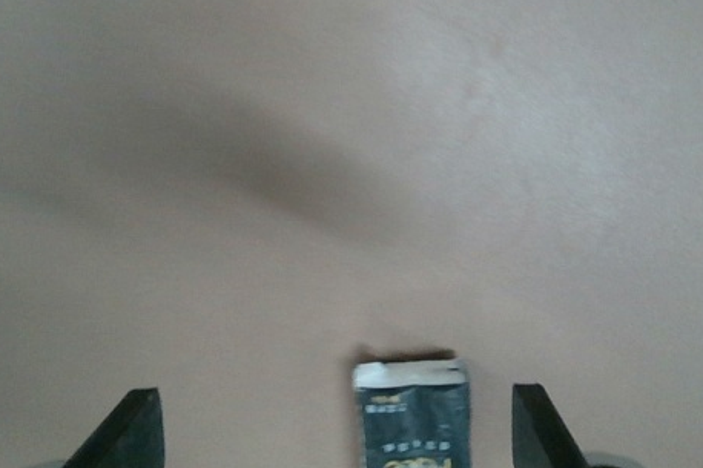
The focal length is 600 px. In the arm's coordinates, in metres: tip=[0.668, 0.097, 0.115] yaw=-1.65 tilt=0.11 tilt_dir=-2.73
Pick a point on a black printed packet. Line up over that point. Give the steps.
Black printed packet: at (412, 442)
Going straight down, the gripper lands at: (338, 258)
Error right in the image ≈ 0.031 m
Error up in the image ≈ -0.078 m
Image right, in the arm's axes = (cos(yaw), sin(yaw)) = (cos(-1.65), sin(-1.65)) = (-0.079, -0.997)
Image up, in the arm's axes = (-sin(yaw), cos(yaw)) = (0.997, -0.079)
Move = error right × image right + error up × image up = 0.031 × (-0.079, -0.997) + (-0.078) × (0.997, -0.079) = (-0.080, -0.025) m
New position = tip + move = (0.668, 0.097) + (-0.080, -0.025) = (0.588, 0.072) m
Distance to move = √((-0.080)² + (-0.025)²) = 0.084 m
Lined up already (within 0.02 m)? 0.084 ≥ 0.02, so no
